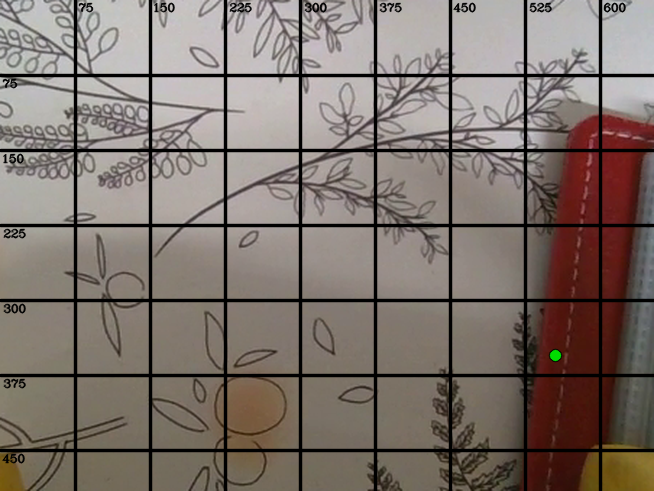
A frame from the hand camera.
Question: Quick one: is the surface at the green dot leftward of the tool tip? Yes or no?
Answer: No

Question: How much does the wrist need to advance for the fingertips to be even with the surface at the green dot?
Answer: Approx. 1.4 centimeters

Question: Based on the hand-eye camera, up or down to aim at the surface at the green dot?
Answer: Up

